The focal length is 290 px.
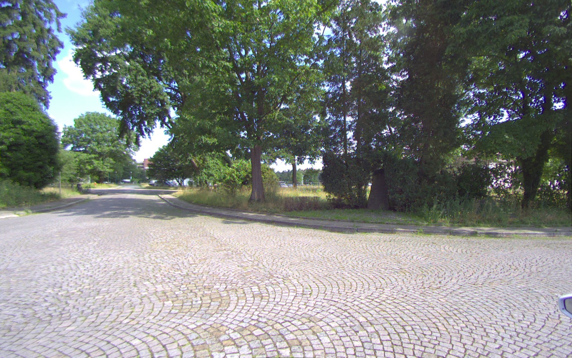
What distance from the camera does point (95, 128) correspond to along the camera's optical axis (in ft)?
227

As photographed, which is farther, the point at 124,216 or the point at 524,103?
the point at 524,103

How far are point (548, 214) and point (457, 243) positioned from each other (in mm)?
8297

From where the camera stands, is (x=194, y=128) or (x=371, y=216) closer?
(x=371, y=216)

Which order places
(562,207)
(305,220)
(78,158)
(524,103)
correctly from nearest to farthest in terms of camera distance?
(305,220), (562,207), (524,103), (78,158)

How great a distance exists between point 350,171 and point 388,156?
84.4 inches

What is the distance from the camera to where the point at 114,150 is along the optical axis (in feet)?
240

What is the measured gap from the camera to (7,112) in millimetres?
18447

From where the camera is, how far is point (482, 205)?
518 inches

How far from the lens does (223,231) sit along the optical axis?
29.2 ft

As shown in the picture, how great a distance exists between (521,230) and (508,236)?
2.13 metres

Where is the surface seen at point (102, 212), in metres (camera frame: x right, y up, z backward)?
(-8.15, -1.33, -12.87)

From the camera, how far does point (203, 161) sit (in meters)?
37.6

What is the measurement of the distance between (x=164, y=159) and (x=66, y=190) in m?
45.2

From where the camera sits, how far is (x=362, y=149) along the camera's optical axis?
16813 mm

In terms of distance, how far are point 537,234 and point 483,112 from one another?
8993 millimetres

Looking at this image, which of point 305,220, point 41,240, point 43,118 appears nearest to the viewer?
point 41,240

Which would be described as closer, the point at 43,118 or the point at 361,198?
the point at 361,198

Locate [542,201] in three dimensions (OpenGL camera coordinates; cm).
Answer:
(1223, -93, -1413)

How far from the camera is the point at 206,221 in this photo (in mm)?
10835

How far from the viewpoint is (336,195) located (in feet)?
54.7

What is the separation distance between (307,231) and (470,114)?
15.6m

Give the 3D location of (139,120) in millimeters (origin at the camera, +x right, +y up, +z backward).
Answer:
(-20844, 8077, -41026)
